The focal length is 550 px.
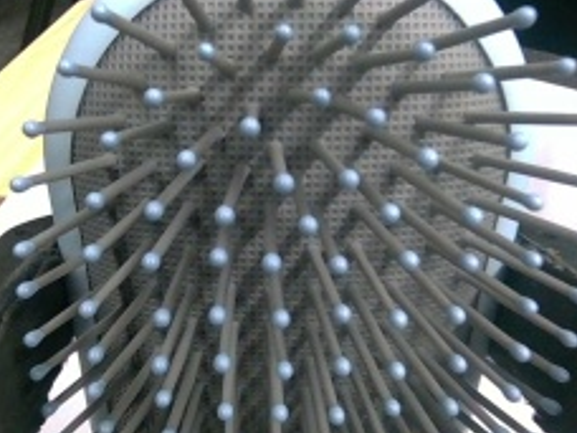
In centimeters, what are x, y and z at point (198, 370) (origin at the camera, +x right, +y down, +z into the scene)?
(-1.4, 2.4, 8.3)

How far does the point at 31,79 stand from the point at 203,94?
37.3cm

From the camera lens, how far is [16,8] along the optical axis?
62.52 inches

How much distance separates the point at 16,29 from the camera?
1523mm

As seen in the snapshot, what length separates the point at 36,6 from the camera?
1.324 meters

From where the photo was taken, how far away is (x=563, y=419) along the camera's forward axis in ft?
0.277

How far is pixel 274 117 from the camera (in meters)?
0.077

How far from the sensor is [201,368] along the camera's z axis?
0.278ft

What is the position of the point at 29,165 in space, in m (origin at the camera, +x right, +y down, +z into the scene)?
(-0.164, -0.032, 0.332)

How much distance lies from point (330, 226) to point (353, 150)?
1.1 centimetres

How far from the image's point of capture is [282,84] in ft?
0.252

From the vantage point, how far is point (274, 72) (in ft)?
0.251

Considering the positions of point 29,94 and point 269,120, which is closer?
point 269,120

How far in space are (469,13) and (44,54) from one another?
40.4 cm

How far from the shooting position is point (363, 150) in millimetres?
80

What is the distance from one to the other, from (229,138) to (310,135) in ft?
0.037

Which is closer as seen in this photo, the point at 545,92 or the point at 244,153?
the point at 244,153

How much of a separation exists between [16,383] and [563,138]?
0.376 metres

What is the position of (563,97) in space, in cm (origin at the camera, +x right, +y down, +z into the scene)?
(18.8, -8.2, 39.9)
